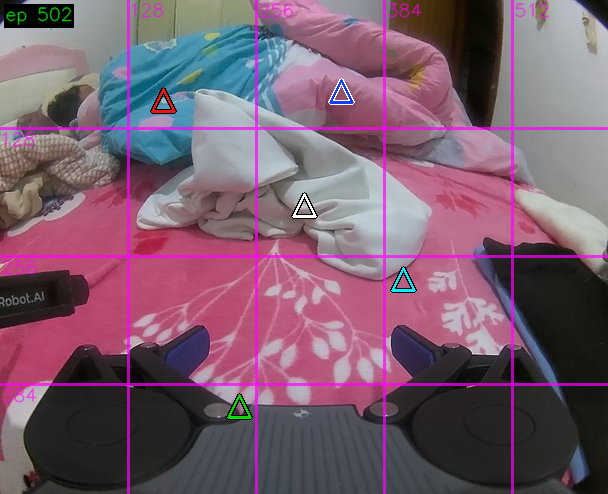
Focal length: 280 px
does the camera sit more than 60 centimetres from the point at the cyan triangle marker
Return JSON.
{"estimate": false}

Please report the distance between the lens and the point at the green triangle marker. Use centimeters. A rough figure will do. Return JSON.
{"estimate_cm": 15}

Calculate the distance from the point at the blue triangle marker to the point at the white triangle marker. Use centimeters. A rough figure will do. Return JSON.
{"estimate_cm": 34}

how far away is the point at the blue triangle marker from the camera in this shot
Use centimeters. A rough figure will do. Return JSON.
{"estimate_cm": 48}

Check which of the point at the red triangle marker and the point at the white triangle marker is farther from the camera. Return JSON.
{"estimate": "point at the red triangle marker"}

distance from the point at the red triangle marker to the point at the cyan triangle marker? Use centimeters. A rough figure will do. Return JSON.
{"estimate_cm": 55}

